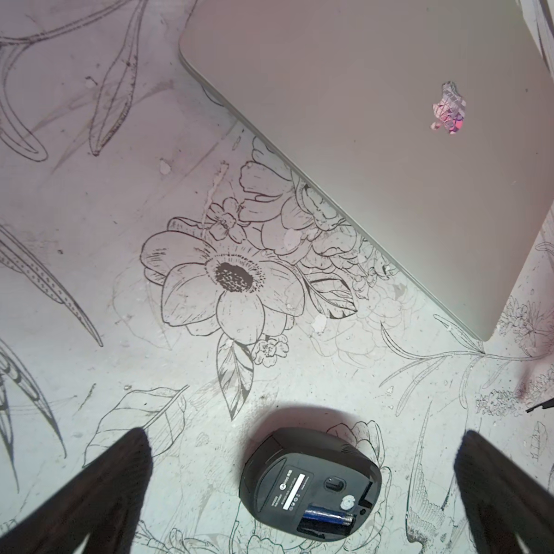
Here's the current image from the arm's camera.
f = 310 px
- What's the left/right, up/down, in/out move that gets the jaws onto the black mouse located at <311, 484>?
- right by 0.1 inches / down by 4.2 inches / forward by 2.1 inches
